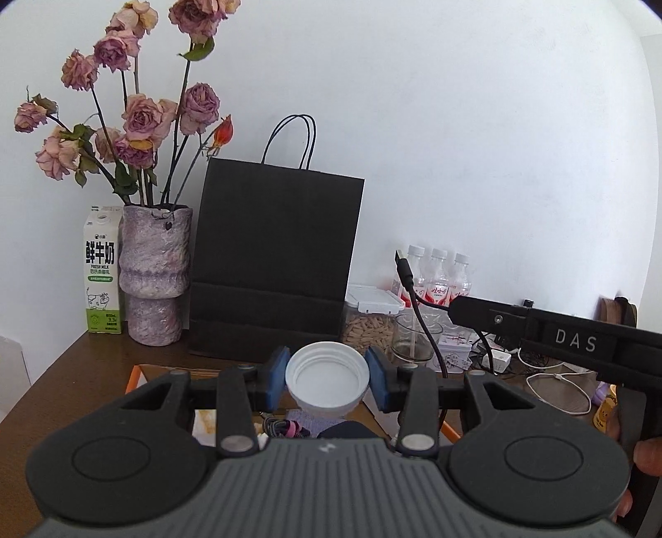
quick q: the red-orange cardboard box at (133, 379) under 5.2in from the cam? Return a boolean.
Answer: false
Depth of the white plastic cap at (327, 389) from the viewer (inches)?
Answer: approximately 5.1in
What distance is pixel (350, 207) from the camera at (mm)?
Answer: approximately 477mm
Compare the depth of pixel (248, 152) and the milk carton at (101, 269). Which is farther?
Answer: pixel (248, 152)
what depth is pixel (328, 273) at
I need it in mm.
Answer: approximately 499mm
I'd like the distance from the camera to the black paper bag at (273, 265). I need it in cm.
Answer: approximately 48.7cm
